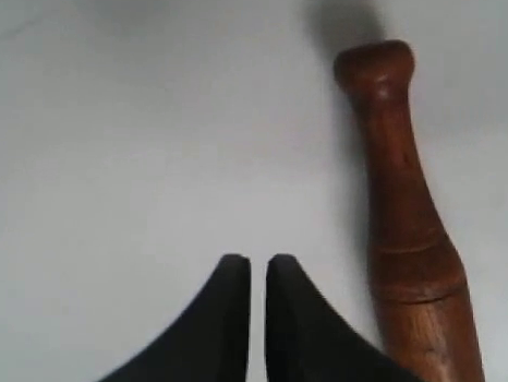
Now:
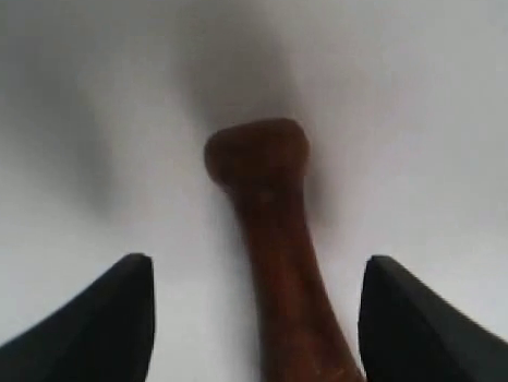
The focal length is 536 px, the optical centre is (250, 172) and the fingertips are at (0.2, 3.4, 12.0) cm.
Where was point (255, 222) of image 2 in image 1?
[371, 114]
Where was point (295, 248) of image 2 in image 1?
[401, 133]
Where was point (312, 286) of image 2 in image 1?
[412, 162]
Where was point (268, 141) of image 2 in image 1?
[385, 55]
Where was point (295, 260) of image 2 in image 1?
[401, 142]
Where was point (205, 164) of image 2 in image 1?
[334, 74]
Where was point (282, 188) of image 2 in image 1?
[394, 88]
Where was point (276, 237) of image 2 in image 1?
[387, 124]
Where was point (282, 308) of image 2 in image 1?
[389, 178]
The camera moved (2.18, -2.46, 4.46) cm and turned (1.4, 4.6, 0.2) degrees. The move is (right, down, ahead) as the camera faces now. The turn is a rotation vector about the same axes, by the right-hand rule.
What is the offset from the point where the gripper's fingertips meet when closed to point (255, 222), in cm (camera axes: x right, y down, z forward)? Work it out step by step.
Same point in image 1: (371, 114)
Lens distortion: small
With the camera's turn undone = (371, 114) rotated by (-1.4, -4.6, -0.2) degrees = (326, 128)
Parallax in y = 128 - 222 = -94 px
Pixels from centre = 128 - 172 = -44 px
Depth = (focal length * move down - pixels from centre * move ahead) / parallax = (536 * (-2.46) - (-44) * 4.46) / (-94) = (-1318.56 - (-196.24)) / (-94) = -1122.32 / (-94) = 11.9 cm
Right of the camera = (x - centre x) * depth / focal length = (255 - 250) * 11.9 / 536 = 0.1 cm
Down from the camera = (y - centre y) * depth / focal length = (222 - 172) * 11.9 / 536 = 1.1 cm
Offset = (right, down, depth) - fingertips = (0.1, 1.1, 11.9) - (0.2, 3.4, 12.0) = (-0.1, -2.3, -0.1) cm
Is that point where the fingertips would close? no
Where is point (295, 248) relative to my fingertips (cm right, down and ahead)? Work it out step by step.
Same point in image 1: (401, 133)
Lens distortion: small
With the camera's turn undone = (401, 133) rotated by (-1.4, -4.6, -0.2) degrees = (355, 146)
Parallax in y = 146 - 248 = -102 px
Pixels from centre = 146 - 172 = -26 px
Depth = (focal length * move down - pixels from centre * move ahead) / parallax = (536 * (-2.46) - (-26) * 4.46) / (-102) = (-1318.56 - (-115.96)) / (-102) = -1202.6 / (-102) = 11.8 cm
Right of the camera = (x - centre x) * depth / focal length = (295 - 250) * 11.8 / 536 = 1.0 cm
Down from the camera = (y - centre y) * depth / focal length = (248 - 172) * 11.8 / 536 = 1.7 cm
Offset = (right, down, depth) - fingertips = (1.0, 1.7, 11.8) - (0.2, 3.4, 12.0) = (0.8, -1.7, -0.2) cm
Is that point where the fingertips would close? maybe
